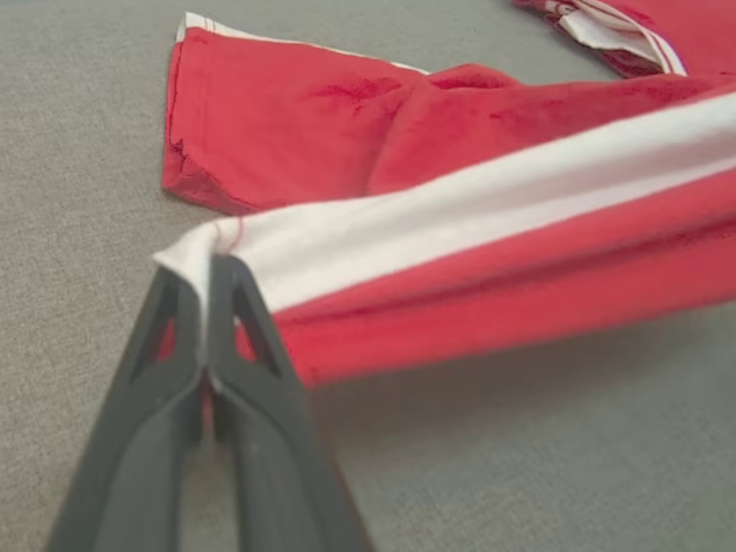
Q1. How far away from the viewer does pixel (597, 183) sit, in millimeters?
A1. Around 175 mm

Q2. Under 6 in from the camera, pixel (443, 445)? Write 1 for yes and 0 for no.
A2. 0

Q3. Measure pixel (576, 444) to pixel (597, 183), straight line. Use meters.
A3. Around 0.154 m

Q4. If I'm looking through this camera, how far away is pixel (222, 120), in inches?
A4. Around 12.6 in

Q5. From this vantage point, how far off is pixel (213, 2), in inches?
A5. Around 16.1 in

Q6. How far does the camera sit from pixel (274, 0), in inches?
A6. Around 17.0 in

